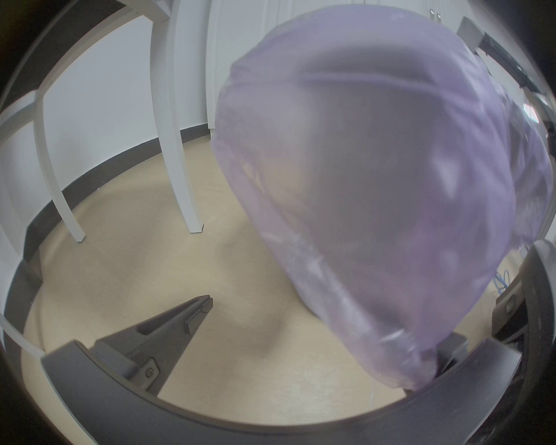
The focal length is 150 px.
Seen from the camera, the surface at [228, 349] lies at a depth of 14.1 centimeters.
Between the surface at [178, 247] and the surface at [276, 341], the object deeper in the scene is the surface at [178, 247].
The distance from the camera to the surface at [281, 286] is 21.2 centimeters.
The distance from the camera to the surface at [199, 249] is 24.7 centimeters.
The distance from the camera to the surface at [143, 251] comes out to 22.6 centimeters.
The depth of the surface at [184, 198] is 22.9 centimeters.
